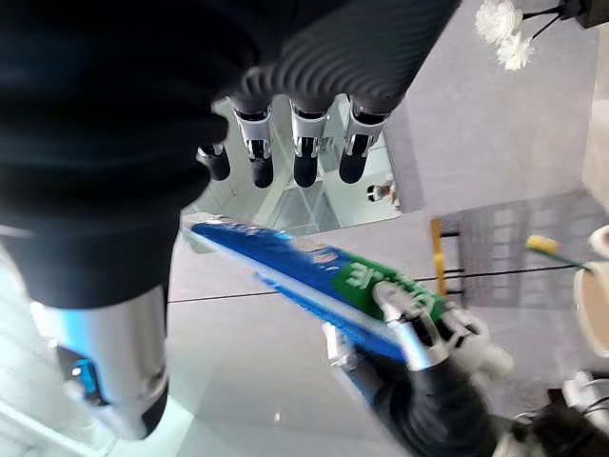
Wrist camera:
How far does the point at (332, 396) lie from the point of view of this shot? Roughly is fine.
1261 millimeters

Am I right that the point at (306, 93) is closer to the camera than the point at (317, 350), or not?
yes

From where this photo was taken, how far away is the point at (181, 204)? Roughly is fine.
72 millimeters

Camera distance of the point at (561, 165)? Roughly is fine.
521 millimeters

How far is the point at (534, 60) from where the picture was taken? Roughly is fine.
444 millimeters

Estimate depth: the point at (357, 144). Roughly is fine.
161 millimeters

